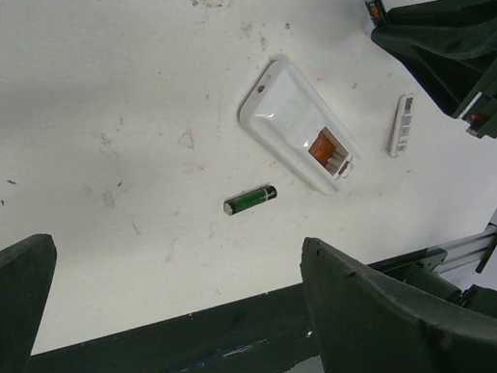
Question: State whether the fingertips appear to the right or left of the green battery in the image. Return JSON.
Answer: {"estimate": "left"}

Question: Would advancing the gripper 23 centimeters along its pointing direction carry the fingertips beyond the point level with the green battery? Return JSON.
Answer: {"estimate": true}

